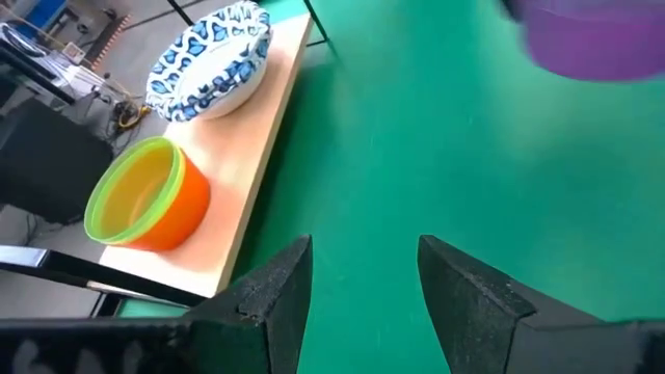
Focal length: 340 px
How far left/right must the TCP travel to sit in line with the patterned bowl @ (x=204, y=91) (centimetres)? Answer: Left: 15.0 centimetres.
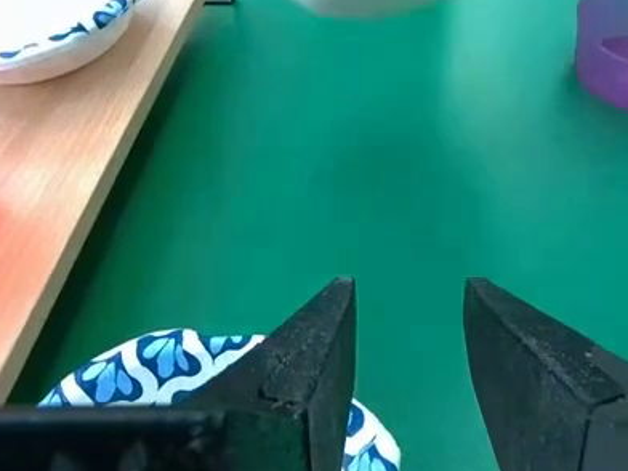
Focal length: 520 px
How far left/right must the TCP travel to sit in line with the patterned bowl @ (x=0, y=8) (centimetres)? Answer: Left: 26.9 centimetres.
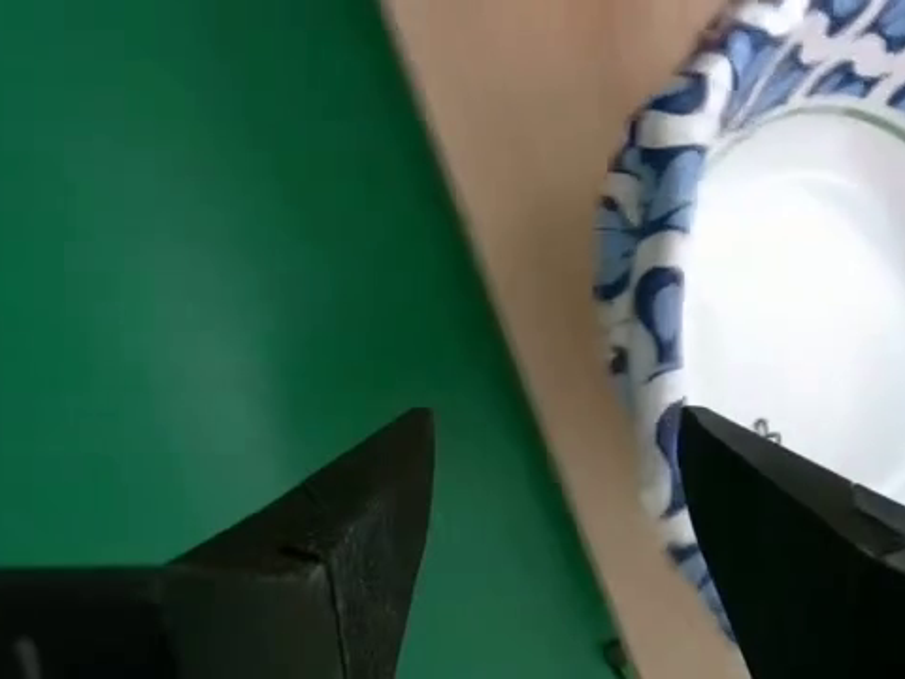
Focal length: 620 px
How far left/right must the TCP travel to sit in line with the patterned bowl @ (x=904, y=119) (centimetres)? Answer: Right: 11.0 centimetres.
